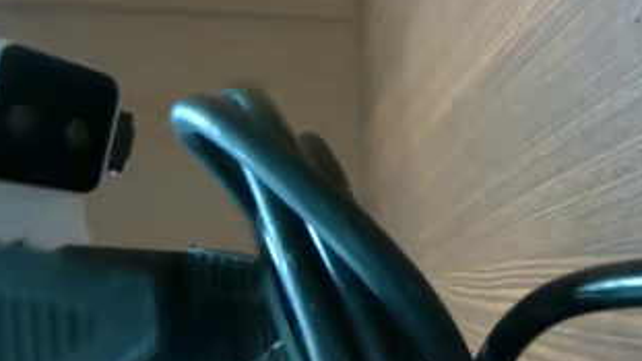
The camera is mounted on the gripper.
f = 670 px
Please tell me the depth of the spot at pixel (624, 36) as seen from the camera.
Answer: 243 mm
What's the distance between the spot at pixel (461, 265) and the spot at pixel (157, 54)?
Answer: 625 mm
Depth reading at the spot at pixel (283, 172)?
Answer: 89 mm
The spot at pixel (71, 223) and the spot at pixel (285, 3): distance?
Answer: 794 mm
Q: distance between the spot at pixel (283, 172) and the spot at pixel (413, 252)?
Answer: 557 mm
